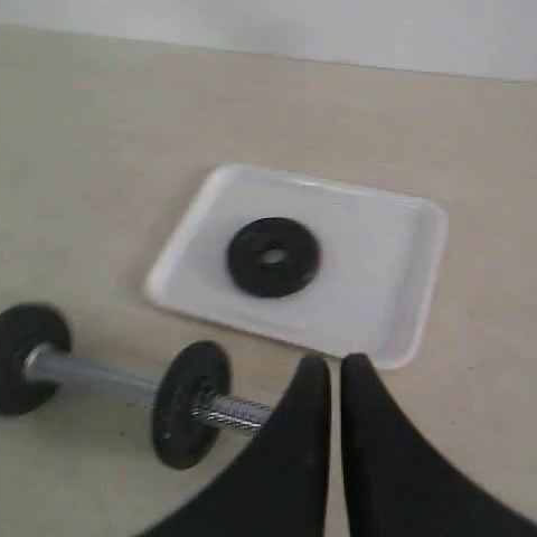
(1) Along the approach direction, how far is the black plate at pixel (x=273, y=255) past the fingertips? (Unit: centimeters)
Solution: Estimated 40.1 centimeters.
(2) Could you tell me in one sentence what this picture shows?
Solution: A robot gripper reaches over a light tabletop holding a dumbbell with black weights and a white tray with a black weight disc in it.
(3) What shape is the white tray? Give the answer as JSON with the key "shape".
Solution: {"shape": "rectangle with rounded corners"}
(4) How big is the sideways gap from the hand to the black plate at pixel (x=273, y=255), and which way? (Unit: centimeters)
Solution: It comes to 6.1 centimeters left.
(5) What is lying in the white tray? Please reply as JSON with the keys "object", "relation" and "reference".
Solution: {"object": "black weight disc", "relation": "in", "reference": "white tray"}
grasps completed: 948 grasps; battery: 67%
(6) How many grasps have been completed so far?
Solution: 948 grasps
(7) Quick one: depth of the tray at pixel (x=376, y=281)? (Unit: centimeters)
Solution: 51.5 centimeters or so.
